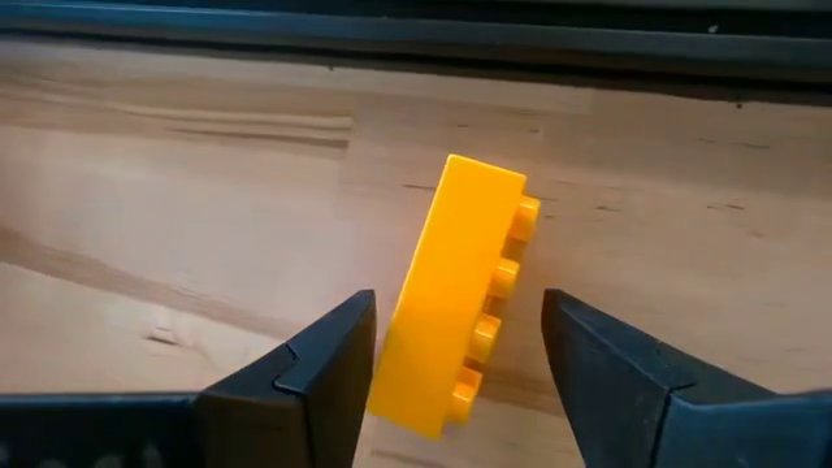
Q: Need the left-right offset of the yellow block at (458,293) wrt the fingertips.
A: 0.1 in to the left.
